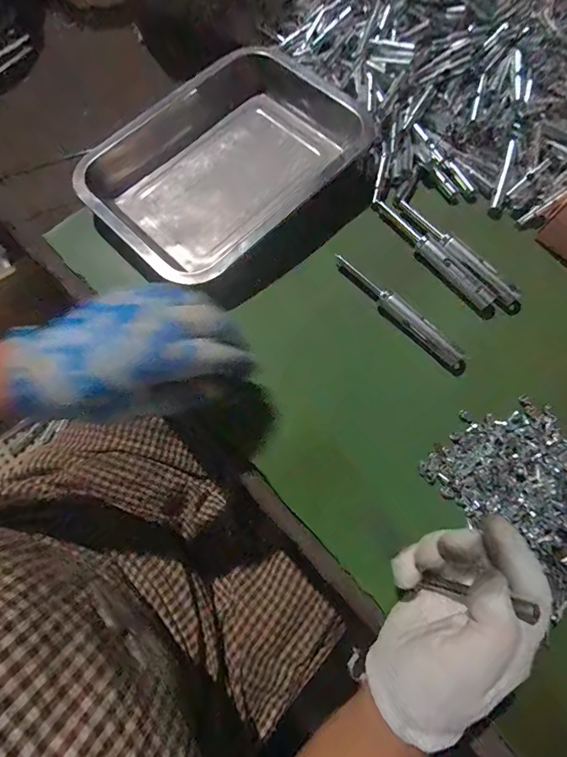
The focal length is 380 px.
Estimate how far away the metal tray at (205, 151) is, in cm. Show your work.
Endpoints: (121, 239), (317, 76)
Actual size ~ 25.5 cm
Size in pixels = sqrt((317 - 121)**2 + (239 - 76)**2) = 255 px
Distance = focal length * actual size / size in pixels = 380 * 25.5 / 255 = 38.0 cm
